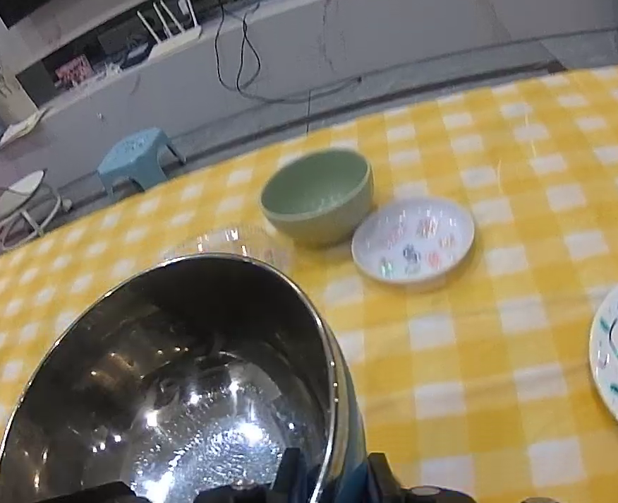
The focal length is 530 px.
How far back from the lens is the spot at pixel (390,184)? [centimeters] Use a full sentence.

The spot at pixel (390,184) has a depth from the camera of 49.3 cm.

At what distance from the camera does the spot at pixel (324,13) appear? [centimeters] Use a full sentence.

Looking through the camera, the spot at pixel (324,13) is about 157.3 cm away.

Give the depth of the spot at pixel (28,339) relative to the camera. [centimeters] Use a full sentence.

From the viewpoint of this photo, the spot at pixel (28,339) is 53.7 cm away.

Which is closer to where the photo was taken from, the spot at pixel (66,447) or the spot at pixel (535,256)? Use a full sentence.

Of the spot at pixel (66,447) and the spot at pixel (535,256), the shallower in depth is the spot at pixel (66,447).

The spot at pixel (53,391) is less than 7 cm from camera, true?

nope

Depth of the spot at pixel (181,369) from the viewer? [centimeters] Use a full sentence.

The spot at pixel (181,369) has a depth from the camera of 17.8 cm.

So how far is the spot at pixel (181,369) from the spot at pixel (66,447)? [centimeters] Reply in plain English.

Straight-line distance, the spot at pixel (181,369) to the spot at pixel (66,447): 5.0 cm.

